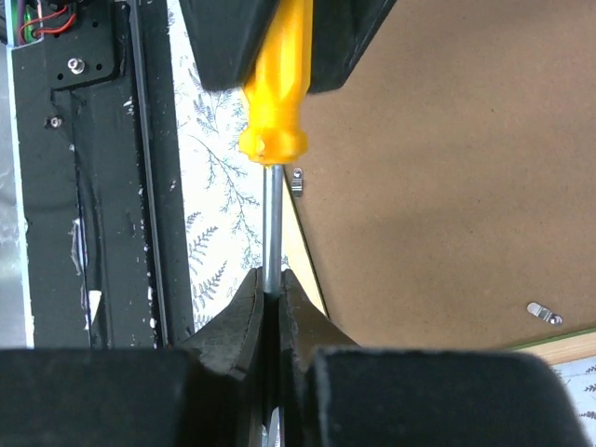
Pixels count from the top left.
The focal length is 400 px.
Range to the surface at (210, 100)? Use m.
It's 0.339 meters away.
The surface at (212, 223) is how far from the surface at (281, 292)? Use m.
I get 0.230 meters.
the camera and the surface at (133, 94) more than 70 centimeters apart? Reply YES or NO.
NO
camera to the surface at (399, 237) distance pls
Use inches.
11.8 inches.
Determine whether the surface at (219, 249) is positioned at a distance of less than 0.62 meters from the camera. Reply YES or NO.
YES
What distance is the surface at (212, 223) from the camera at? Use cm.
Roughly 33.3 centimeters from the viewpoint.
